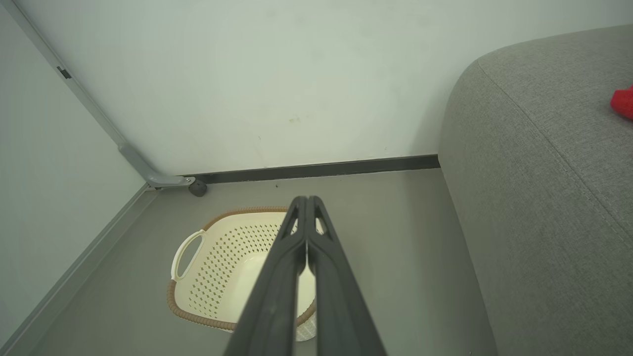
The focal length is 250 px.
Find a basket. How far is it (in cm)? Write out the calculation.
Pixel: (207, 292)
Edges: (191, 321), (241, 210)
Apparent span = sqrt((241 - 191)^2 + (321 - 210)^2) = 122 px
True span: about 23.4 cm
Depth = focal length * true span / apparent span = 250 * 23.4 / 122 = 48.0 cm
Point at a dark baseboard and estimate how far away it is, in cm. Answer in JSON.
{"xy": [418, 162], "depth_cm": 67.8}
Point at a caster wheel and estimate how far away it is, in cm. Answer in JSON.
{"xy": [199, 187], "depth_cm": 85.9}
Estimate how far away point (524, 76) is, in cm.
30.4
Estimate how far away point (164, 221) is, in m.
0.83
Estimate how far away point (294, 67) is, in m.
0.57
